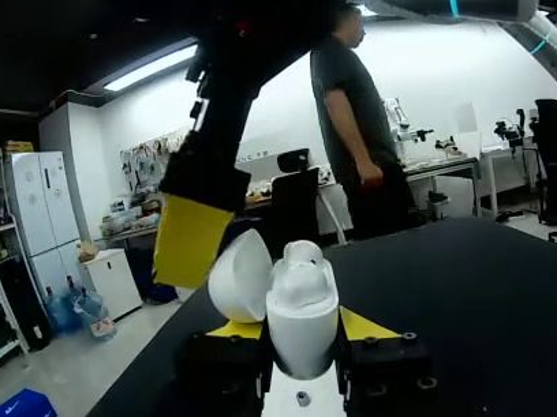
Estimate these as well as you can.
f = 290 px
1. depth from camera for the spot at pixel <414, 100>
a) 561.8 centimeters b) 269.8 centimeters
b) 269.8 centimeters
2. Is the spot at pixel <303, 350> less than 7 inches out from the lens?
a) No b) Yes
b) Yes
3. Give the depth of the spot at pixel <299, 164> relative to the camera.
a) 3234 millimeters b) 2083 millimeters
b) 2083 millimeters
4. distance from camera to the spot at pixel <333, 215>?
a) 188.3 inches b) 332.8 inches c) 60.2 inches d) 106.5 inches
d) 106.5 inches
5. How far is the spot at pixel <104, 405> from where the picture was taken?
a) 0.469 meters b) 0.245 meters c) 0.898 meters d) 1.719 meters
b) 0.245 meters
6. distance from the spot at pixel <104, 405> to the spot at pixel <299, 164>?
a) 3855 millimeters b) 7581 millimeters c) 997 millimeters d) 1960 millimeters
d) 1960 millimeters
